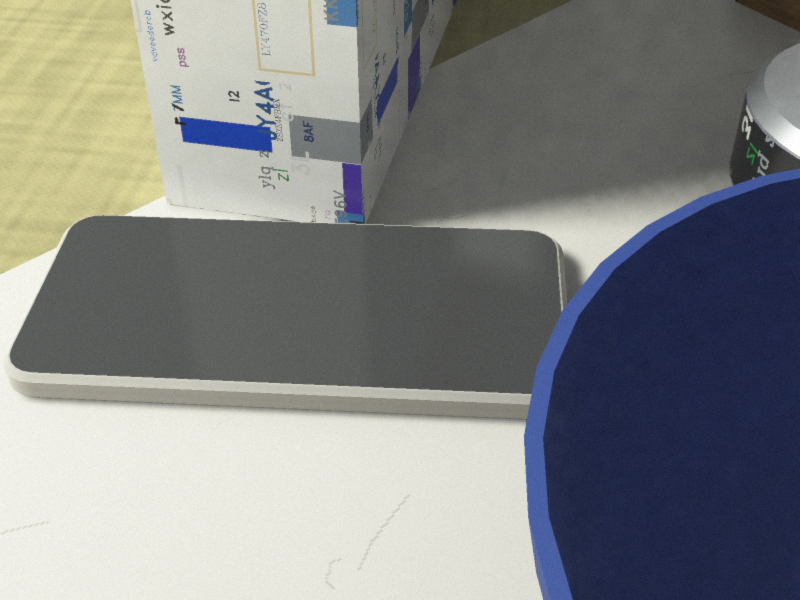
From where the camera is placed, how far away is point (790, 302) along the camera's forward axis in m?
0.236

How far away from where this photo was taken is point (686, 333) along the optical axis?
0.225 metres

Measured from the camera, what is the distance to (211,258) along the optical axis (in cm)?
29.8

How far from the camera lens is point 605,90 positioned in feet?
1.253

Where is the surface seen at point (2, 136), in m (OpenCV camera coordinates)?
(-0.132, -0.054, 0.361)

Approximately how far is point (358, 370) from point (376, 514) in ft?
0.126

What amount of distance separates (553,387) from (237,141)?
0.159 metres

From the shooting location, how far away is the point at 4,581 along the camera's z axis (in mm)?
229

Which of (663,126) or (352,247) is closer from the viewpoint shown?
(352,247)

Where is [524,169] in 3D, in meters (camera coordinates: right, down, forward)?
(0.039, -0.041, 0.345)

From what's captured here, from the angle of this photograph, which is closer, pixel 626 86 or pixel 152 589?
pixel 152 589

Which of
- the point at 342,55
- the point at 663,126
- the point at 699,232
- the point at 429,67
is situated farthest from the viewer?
the point at 429,67

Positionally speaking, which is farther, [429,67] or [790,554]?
[429,67]

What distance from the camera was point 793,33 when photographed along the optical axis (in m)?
0.414

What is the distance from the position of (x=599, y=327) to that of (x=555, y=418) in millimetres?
26

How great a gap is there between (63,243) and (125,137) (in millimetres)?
69

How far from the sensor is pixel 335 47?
283 millimetres

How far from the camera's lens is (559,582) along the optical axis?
5.89 inches

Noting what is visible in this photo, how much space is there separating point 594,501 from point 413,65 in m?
0.201

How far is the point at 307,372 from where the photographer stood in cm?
26.4

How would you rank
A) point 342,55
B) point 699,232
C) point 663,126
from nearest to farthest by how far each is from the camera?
1. point 699,232
2. point 342,55
3. point 663,126

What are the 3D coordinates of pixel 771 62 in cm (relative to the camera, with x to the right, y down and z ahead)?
(11.1, -7.1, 32.5)

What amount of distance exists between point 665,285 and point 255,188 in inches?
5.59
